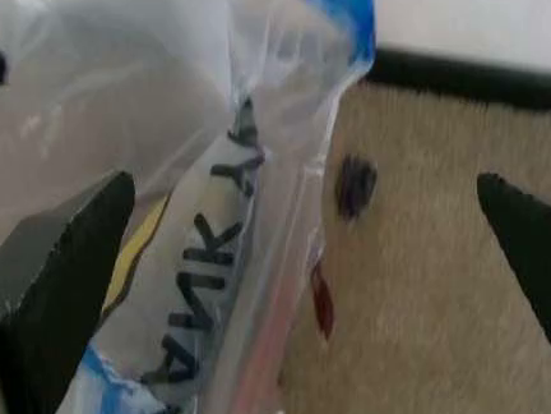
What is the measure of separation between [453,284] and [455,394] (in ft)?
0.27

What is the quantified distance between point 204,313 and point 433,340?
306mm

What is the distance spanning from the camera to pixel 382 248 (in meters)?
0.46

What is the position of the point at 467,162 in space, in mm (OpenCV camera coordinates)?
(218, -38, 474)

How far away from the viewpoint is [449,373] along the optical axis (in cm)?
40.8

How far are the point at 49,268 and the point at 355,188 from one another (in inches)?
16.98

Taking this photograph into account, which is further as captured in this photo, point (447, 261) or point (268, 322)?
point (447, 261)

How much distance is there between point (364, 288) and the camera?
0.45 metres

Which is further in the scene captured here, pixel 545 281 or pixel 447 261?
pixel 447 261

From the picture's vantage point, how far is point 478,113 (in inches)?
19.21

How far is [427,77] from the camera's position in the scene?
488 millimetres

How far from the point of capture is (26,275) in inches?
2.91

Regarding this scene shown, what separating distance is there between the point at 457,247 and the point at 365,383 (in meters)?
0.15

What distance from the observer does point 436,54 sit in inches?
18.13

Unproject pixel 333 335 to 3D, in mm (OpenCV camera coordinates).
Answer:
(60, 99, 438)

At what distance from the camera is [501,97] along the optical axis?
475 mm

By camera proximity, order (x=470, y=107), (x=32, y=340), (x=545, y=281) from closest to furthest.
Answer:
(x=32, y=340)
(x=545, y=281)
(x=470, y=107)

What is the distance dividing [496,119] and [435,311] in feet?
0.62

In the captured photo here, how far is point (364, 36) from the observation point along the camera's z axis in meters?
0.26

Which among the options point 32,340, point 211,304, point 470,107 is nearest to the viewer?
point 32,340

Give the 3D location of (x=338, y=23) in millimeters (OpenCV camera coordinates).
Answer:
(39, -85, 253)

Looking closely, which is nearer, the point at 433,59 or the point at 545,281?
the point at 545,281
